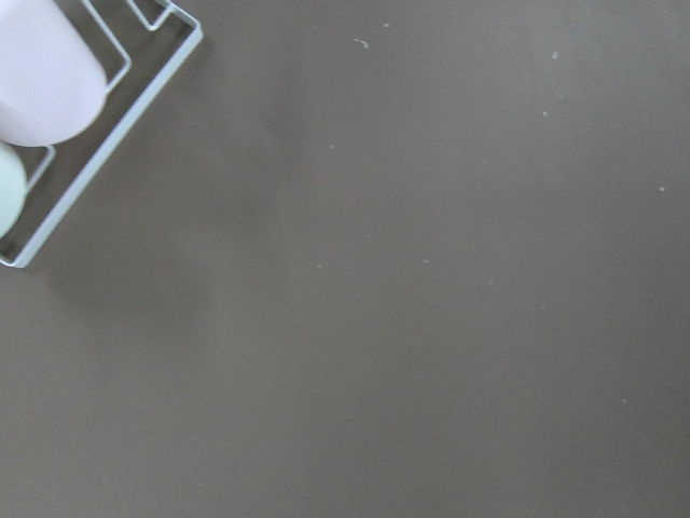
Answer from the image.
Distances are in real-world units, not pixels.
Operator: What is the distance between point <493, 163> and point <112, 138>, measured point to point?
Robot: roughly 29.6 cm
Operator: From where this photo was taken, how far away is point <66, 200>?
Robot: roughly 36.4 cm
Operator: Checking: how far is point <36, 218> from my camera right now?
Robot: roughly 36.2 cm
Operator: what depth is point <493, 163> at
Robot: roughly 41.0 cm
